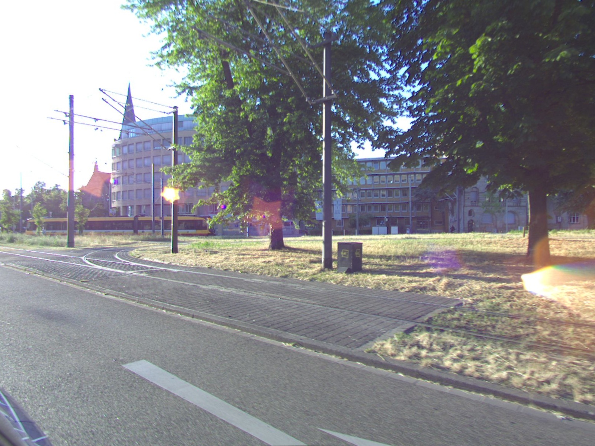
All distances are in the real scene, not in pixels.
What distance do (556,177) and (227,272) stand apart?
10.0 metres

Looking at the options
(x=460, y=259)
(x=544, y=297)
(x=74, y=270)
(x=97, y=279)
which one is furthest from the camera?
(x=74, y=270)

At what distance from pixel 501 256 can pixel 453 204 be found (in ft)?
210

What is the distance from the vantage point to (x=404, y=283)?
8.84 meters

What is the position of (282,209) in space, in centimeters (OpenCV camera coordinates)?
(-59, -50, 1440)

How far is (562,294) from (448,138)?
653 cm

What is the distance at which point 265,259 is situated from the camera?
13763 millimetres

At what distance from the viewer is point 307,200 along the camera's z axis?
16.1 m

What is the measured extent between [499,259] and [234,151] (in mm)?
10531

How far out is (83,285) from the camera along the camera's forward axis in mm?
10022

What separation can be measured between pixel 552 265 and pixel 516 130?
3.74 metres

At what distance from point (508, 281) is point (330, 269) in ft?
15.5

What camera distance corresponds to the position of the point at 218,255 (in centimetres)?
1578

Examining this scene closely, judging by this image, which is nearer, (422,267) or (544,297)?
(544,297)

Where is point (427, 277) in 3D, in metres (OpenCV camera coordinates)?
(3.28, 1.35, 9.33)

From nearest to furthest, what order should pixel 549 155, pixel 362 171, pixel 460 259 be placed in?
pixel 549 155 → pixel 460 259 → pixel 362 171

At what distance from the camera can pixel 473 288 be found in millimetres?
7911

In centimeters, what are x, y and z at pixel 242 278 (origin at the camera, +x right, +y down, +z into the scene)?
(-160, 157, 1083)

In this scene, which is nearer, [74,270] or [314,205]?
[74,270]

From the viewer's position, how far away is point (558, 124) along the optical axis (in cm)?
956

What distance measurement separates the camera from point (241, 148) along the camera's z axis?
15.6m

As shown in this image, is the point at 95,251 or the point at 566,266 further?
the point at 95,251

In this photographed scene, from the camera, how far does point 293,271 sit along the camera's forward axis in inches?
452
